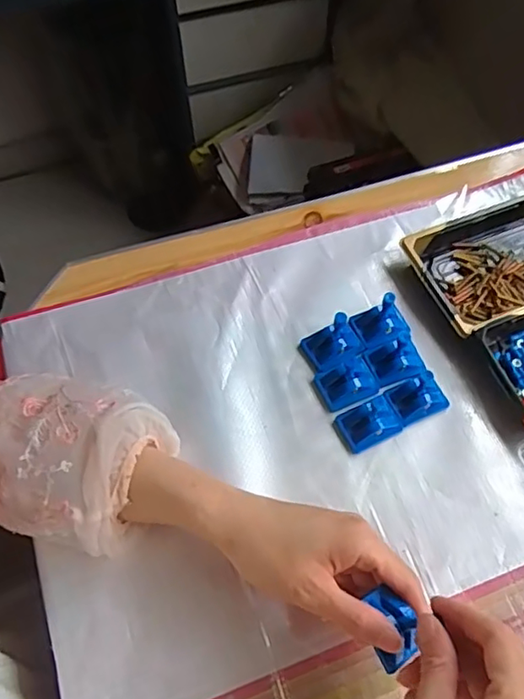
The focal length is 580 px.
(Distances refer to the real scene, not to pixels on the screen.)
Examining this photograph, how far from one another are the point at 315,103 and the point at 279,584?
1.084 m

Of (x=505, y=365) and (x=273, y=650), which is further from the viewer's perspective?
(x=505, y=365)

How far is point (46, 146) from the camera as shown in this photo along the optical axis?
1.593 metres

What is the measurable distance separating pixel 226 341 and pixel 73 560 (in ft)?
0.662

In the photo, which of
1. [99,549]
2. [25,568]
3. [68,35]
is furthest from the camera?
[68,35]

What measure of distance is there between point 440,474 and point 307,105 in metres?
0.984

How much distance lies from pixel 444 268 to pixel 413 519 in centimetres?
24.5

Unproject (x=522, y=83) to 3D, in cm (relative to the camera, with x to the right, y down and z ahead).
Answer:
(63.7, -64.2, 142.1)

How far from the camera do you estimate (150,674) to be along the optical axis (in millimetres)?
363

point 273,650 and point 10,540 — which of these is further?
point 10,540

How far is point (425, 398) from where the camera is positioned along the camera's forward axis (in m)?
0.442

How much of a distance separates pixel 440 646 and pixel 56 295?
0.409 m

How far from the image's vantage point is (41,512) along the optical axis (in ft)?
1.153

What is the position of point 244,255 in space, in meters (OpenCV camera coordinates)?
(-0.015, -0.085, 0.535)

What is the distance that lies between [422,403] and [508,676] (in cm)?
21.5

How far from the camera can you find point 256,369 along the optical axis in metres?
0.472

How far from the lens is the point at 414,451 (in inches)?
17.07

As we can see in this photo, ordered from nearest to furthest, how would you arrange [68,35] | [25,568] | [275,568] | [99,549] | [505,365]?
[275,568] → [99,549] → [505,365] → [25,568] → [68,35]

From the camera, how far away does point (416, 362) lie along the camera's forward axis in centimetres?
45.8

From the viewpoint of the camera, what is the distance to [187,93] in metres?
1.244

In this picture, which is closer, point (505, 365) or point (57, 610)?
point (57, 610)

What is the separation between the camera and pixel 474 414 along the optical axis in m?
0.448

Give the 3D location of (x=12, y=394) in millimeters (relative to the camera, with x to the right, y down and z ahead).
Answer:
(-169, 32, 396)
